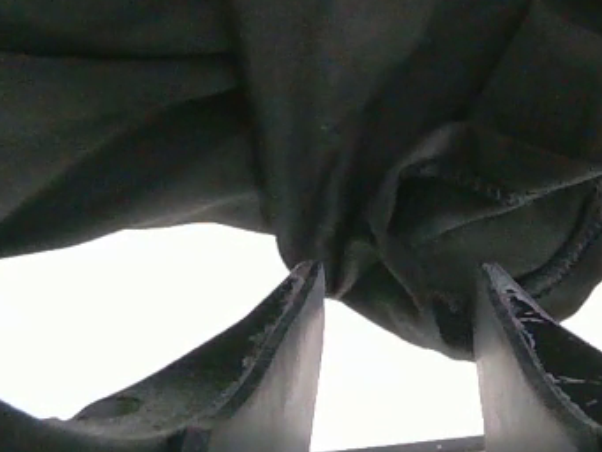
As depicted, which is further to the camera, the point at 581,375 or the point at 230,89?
the point at 230,89

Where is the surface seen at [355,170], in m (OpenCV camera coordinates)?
(0.013, -0.014, 0.160)

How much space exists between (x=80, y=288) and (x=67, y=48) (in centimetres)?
6.9

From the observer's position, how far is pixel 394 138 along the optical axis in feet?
0.524

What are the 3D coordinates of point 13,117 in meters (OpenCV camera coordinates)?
(-0.049, -0.019, 0.124)

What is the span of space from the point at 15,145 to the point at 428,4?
0.086 meters

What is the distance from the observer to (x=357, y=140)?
0.157 metres

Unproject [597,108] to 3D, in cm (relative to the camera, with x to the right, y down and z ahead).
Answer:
(7.0, -2.8, 15.2)

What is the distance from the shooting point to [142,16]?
129 mm

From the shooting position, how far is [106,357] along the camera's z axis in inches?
7.42

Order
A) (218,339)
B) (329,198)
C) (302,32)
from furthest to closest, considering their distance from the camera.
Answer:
(329,198), (302,32), (218,339)

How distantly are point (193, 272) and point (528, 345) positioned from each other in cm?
10.5

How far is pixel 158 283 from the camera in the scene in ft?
0.590

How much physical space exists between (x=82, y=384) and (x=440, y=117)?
0.380ft

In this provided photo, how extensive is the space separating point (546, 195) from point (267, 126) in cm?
7.6

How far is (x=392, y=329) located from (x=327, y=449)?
0.068 m

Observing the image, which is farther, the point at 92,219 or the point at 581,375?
the point at 92,219

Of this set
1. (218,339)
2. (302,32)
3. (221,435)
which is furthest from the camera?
(302,32)

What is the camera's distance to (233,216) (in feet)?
0.534

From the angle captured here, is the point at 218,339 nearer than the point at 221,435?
No

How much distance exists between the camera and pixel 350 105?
0.497 feet

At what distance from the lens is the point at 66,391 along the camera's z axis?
0.191 metres

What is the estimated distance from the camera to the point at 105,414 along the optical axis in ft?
0.244
